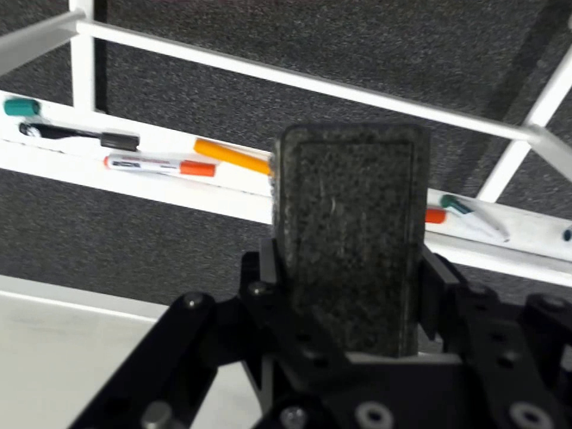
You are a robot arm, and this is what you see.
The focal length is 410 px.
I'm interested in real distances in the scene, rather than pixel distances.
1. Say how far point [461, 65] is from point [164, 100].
89 centimetres.
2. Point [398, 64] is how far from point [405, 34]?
8 centimetres.
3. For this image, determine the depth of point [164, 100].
124 centimetres.
